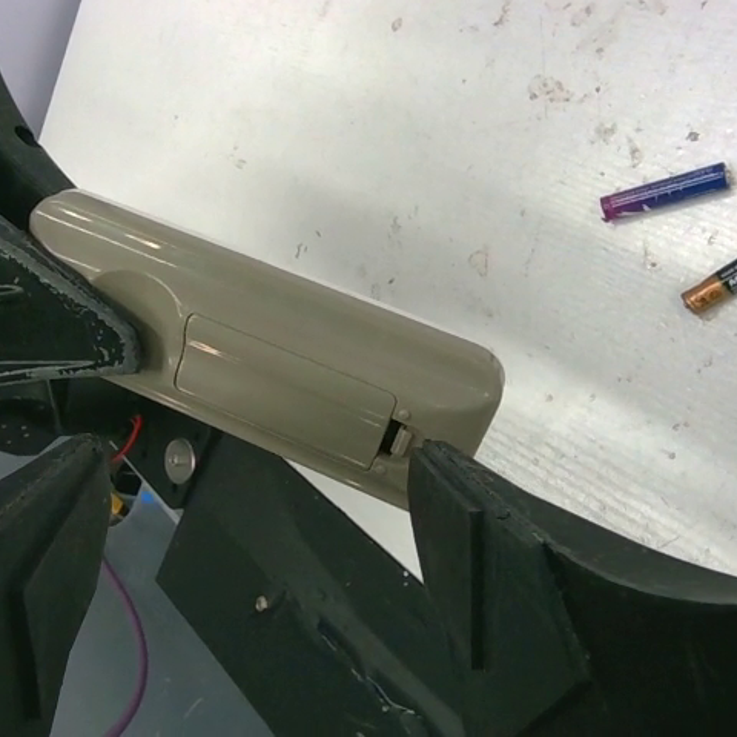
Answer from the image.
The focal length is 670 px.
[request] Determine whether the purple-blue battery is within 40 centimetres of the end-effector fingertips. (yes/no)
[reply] Yes
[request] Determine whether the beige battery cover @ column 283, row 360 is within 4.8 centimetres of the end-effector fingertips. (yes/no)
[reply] Yes
